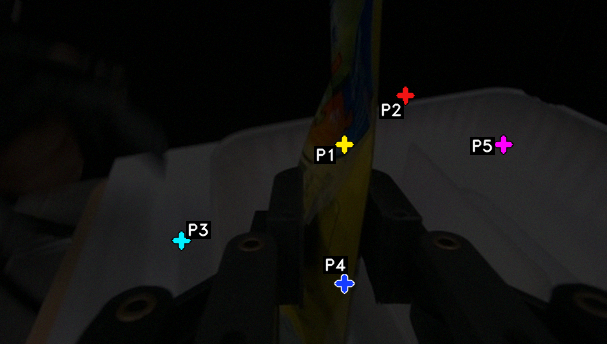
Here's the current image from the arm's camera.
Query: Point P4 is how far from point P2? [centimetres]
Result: 128
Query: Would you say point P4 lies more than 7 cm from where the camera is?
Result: Yes
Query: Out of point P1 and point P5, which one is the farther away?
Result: point P5
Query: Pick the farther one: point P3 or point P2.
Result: point P2
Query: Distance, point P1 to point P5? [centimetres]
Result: 22
